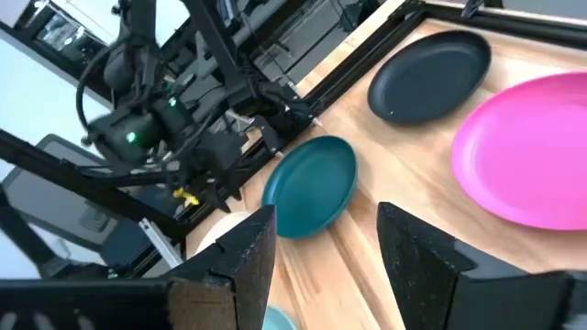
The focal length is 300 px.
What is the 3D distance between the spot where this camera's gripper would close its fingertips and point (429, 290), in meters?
0.045

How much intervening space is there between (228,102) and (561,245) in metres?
0.514

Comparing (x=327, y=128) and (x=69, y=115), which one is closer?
(x=327, y=128)

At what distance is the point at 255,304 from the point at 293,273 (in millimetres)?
403

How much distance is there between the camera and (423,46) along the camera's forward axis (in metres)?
0.539

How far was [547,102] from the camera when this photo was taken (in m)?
0.359

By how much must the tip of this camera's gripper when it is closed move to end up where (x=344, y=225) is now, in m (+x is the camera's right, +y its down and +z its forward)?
(0.057, 0.073, 0.339)

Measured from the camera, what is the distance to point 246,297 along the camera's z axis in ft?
0.222

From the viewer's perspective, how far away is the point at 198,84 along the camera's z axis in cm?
112.0

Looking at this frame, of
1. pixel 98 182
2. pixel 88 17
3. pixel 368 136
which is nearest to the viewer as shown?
pixel 368 136

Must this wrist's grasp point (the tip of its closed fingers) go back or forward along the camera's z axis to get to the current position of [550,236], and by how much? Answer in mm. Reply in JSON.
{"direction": "forward", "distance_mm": 181}

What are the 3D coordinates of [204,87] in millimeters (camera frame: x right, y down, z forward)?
(-340, -277, 1055)

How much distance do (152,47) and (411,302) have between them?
1.469 ft

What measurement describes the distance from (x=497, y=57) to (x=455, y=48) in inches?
2.85

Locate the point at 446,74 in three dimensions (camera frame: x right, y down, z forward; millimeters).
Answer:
(240, -148, 484)

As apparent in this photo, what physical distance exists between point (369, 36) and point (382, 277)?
0.561 m

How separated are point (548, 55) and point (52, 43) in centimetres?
391.8

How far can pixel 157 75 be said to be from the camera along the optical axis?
39.8cm

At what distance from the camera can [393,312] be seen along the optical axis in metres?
0.339

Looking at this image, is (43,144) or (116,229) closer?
(43,144)

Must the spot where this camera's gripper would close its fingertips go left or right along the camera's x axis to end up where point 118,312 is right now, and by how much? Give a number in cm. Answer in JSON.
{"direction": "left", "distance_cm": 3.3}

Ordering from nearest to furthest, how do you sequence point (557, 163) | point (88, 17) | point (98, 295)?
point (98, 295)
point (557, 163)
point (88, 17)

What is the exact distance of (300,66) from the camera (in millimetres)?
2900

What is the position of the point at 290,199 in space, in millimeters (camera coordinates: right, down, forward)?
(-17, 62, 548)

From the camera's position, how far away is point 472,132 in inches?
15.17

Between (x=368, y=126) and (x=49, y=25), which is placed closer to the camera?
(x=368, y=126)

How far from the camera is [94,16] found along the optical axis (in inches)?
102.72
